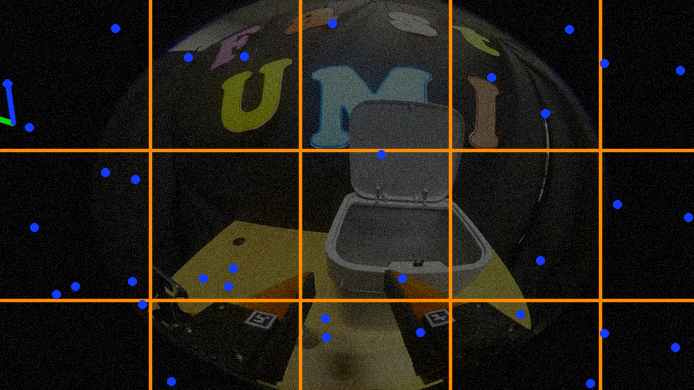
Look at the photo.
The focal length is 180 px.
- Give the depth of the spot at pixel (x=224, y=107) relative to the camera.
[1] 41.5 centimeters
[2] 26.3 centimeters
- [1] 41.5 centimeters
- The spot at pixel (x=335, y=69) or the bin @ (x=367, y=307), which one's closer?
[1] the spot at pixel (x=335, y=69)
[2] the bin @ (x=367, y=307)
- [2] the bin @ (x=367, y=307)
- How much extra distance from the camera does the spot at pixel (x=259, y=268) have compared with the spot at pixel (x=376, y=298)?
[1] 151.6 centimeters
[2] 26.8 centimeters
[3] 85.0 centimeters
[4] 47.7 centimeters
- [2] 26.8 centimeters
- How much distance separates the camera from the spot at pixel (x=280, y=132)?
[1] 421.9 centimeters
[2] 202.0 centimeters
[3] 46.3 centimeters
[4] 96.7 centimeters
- [3] 46.3 centimeters
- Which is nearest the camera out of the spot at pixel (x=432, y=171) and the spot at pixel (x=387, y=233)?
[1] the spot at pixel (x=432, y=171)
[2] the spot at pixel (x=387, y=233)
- [1] the spot at pixel (x=432, y=171)
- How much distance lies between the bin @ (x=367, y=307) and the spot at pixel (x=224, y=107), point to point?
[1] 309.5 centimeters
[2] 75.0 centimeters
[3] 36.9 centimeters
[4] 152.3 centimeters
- [2] 75.0 centimeters
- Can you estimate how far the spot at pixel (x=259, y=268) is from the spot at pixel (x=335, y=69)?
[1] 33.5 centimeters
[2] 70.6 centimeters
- [2] 70.6 centimeters
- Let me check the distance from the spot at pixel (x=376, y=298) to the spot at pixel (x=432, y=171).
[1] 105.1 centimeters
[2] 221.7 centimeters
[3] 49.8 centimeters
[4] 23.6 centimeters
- [4] 23.6 centimeters
